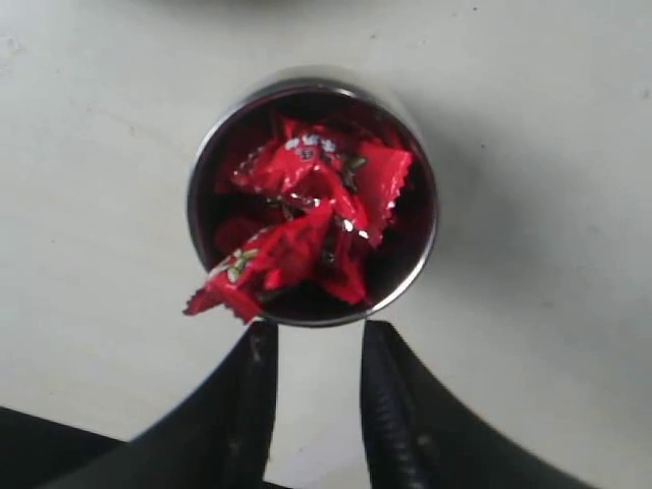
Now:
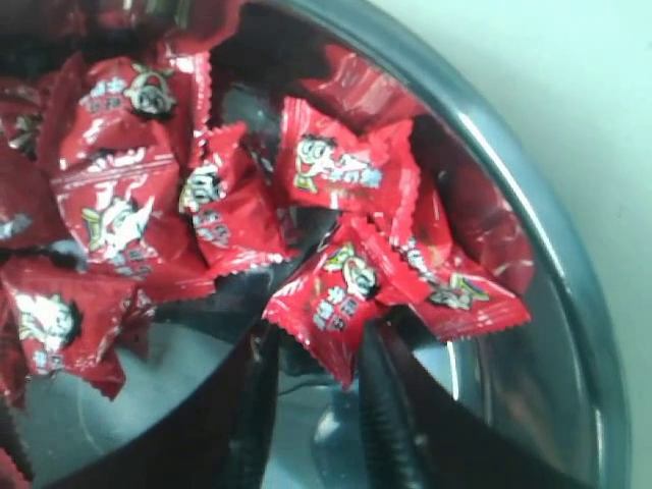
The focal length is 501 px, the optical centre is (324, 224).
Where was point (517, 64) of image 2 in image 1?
out of view
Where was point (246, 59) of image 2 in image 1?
out of view
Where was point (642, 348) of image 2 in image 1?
out of view
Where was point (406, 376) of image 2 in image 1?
on the gripper
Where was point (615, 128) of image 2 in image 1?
out of view
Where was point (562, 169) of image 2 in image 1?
out of view
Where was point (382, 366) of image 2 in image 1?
on the gripper
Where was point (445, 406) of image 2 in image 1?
on the gripper
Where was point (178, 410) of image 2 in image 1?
on the gripper
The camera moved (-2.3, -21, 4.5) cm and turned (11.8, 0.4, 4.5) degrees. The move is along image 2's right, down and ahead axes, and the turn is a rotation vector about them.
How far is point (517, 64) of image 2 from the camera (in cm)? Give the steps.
Match in image 1: out of view, so can't triangulate
Depth by eye ≈ 13.3 cm
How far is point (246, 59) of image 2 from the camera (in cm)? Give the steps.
Match in image 1: out of view, so can't triangulate
Depth by eye ≈ 12.4 cm
